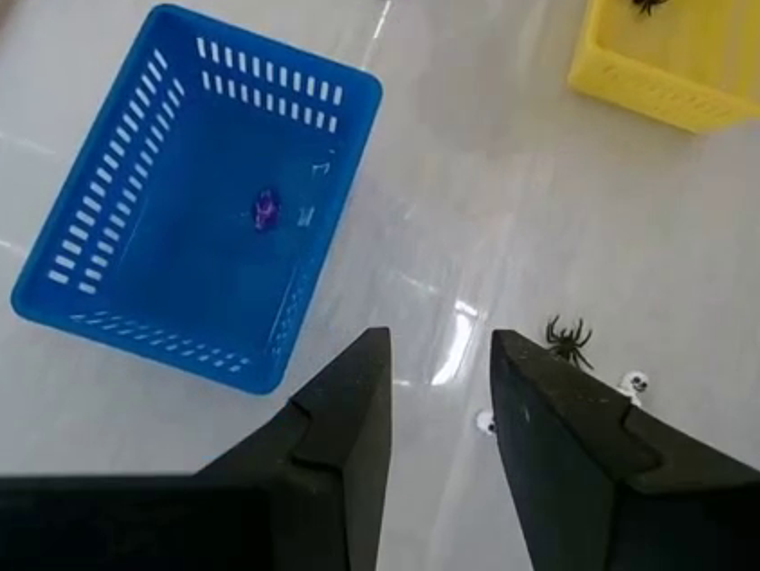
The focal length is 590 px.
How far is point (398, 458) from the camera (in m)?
0.295
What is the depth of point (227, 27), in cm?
27.1
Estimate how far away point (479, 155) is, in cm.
33.5
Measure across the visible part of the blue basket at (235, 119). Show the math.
Physical span ~ 15.3 cm
Edges: (140, 355), (254, 34)
Span in pixels = sqrt((254 - 140)**2 + (355 - 34)**2) = 341 px
